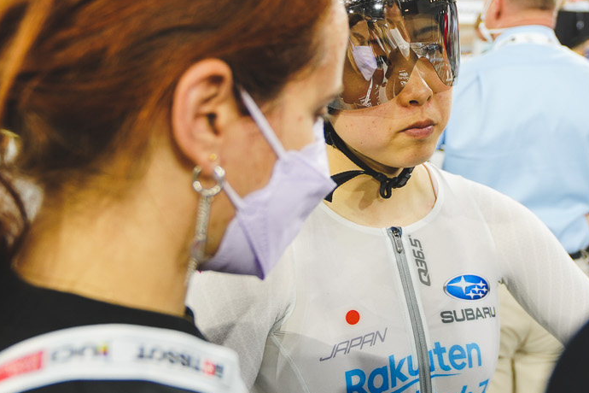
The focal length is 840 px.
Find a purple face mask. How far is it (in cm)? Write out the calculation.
Location: (271, 203)
Edges: (236, 273), (315, 123)
Apparent span = √((315 - 236)² + (273 - 123)²) = 170 px
Actual span ≈ 10.5 cm
Depth = focal length · actual span / apparent span = 840 · 10.5 / 170 = 51.9 cm
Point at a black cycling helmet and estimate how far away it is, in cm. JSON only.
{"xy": [387, 24], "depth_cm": 70.8}
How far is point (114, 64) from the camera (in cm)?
42.7
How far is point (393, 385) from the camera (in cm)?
65.4
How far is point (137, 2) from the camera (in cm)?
42.7
